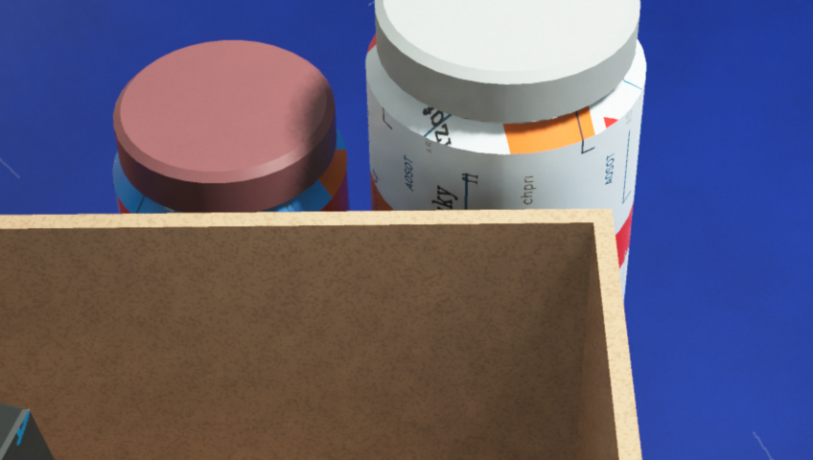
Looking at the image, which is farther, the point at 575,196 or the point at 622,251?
the point at 622,251

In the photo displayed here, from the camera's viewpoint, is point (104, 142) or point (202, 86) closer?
point (202, 86)

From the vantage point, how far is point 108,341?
42.6 cm

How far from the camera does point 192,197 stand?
44.2 cm

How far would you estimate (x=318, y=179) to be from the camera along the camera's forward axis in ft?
1.50

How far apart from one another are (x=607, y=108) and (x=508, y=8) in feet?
0.11

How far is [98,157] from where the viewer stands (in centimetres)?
60.1

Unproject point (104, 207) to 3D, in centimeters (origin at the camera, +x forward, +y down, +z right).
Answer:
(58.3, -0.7, -9.7)

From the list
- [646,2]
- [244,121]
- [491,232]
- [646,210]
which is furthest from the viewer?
[646,2]

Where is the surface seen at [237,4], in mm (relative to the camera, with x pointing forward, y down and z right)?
(662, -83, -62)

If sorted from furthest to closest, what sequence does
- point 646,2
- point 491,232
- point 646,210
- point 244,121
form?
point 646,2 → point 646,210 → point 244,121 → point 491,232

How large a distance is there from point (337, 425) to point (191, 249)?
0.223 feet

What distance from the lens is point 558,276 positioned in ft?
1.35

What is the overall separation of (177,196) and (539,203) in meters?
0.09

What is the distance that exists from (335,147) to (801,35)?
0.807ft

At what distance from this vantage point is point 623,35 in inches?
15.98

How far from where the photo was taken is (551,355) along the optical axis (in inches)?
16.89

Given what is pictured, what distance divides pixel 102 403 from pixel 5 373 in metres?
0.03

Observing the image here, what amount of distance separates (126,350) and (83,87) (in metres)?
0.22

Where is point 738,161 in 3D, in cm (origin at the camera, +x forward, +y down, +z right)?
(59.4, -2.3, 11.0)

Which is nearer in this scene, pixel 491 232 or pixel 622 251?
pixel 491 232

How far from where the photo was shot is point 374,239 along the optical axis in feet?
1.32

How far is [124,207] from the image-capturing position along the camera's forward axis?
459mm
